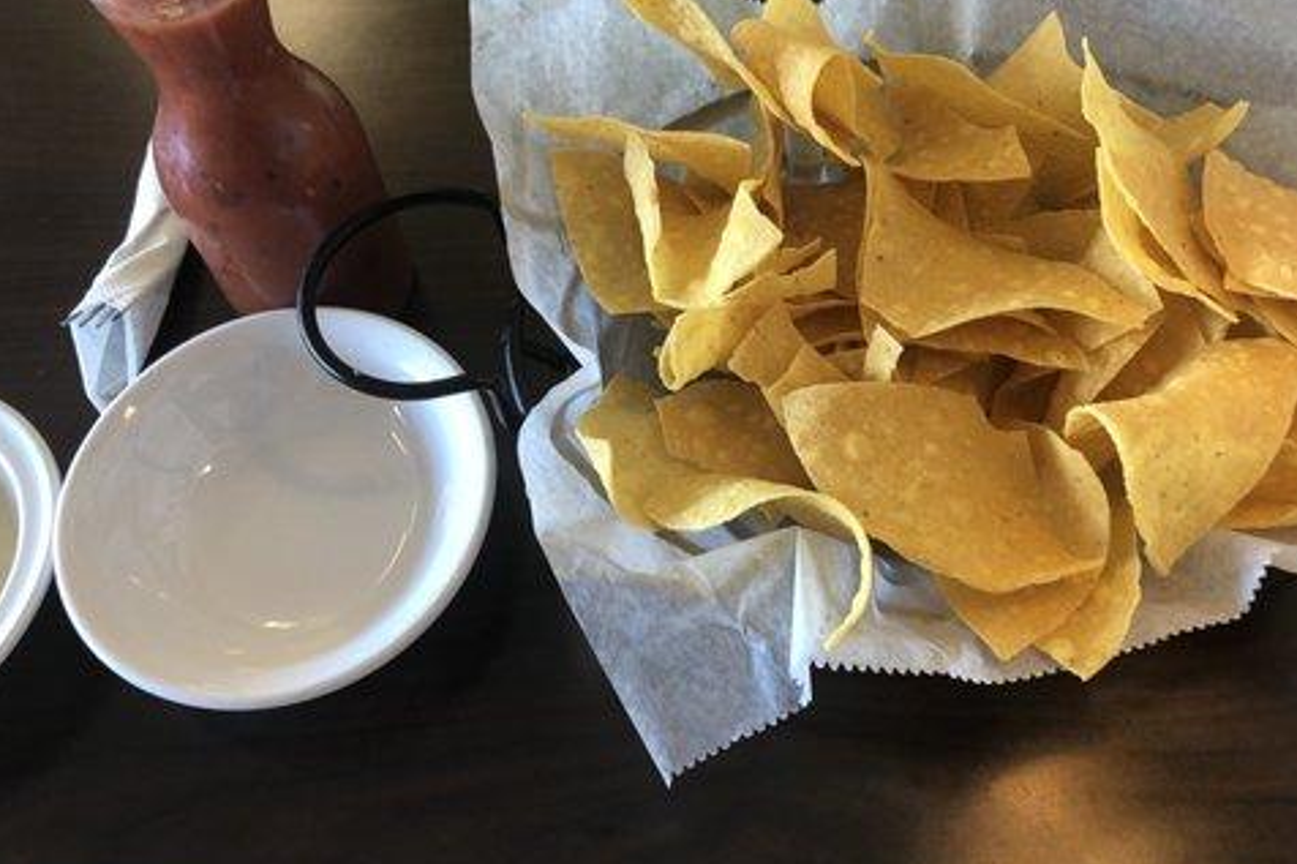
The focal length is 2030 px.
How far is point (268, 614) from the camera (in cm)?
53.4
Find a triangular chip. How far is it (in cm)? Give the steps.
Location: (952, 483)
Edges: (786, 410), (1102, 549)
Size in the image = √((1102 − 786)² + (549 − 410)²) = 345 px
Actual size ≈ 8.6 cm
Depth = focal length × actual size / size in the image = 2030 × 8.6 / 345 = 50.6 cm
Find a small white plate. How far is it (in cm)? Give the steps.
Location: (273, 516)
Edges: (72, 614), (480, 407)
Size in the image = √((480 − 72)² + (614 − 407)²) = 458 px
Actual size ≈ 12.3 cm
Depth = focal length × actual size / size in the image = 2030 × 12.3 / 458 = 54.5 cm
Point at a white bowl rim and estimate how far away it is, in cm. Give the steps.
Location: (350, 666)
Edges: (104, 660), (480, 404)
Size in the image = √((480 − 104)² + (660 − 404)²) = 455 px
Actual size ≈ 11.2 cm
Depth = focal length × actual size / size in the image = 2030 × 11.2 / 455 = 50.0 cm
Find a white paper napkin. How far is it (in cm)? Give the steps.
Location: (129, 295)
Edges: (96, 407), (148, 148)
Size in the image = √((148 − 96)² + (407 − 148)²) = 264 px
Actual size ≈ 7.7 cm
Depth = focal length × actual size / size in the image = 2030 × 7.7 / 264 = 59.2 cm
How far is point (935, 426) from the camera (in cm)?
51.1
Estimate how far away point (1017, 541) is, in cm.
49.9
